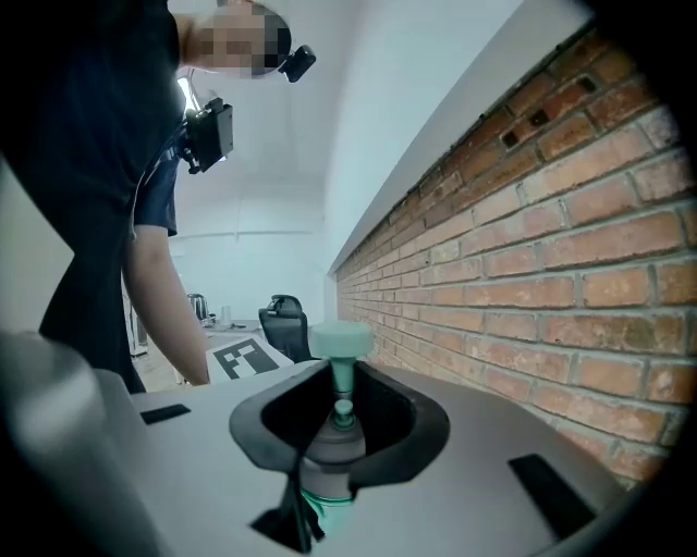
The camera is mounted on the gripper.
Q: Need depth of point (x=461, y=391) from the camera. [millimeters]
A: 61 mm
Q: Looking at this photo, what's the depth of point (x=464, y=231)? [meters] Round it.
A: 0.34 m
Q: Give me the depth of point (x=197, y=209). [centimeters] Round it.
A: 212 cm
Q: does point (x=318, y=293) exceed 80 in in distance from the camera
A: Yes
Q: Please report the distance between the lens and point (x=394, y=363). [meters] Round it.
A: 0.68 m
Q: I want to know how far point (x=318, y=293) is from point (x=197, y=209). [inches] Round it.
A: 102 in
